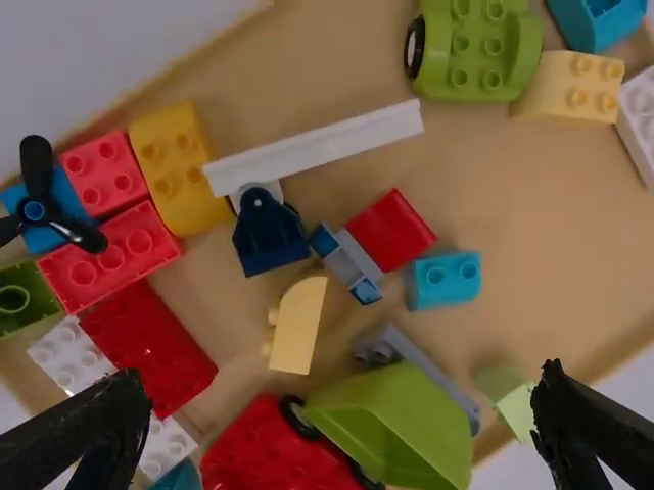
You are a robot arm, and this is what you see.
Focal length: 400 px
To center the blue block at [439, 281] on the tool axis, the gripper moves 5 centimetres right and 3 centimetres down.
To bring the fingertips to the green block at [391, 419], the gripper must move 2 centimetres right, 6 centimetres down and 4 centimetres forward.
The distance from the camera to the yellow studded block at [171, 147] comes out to 19 centimetres.
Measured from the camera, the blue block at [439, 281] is 19 centimetres away.
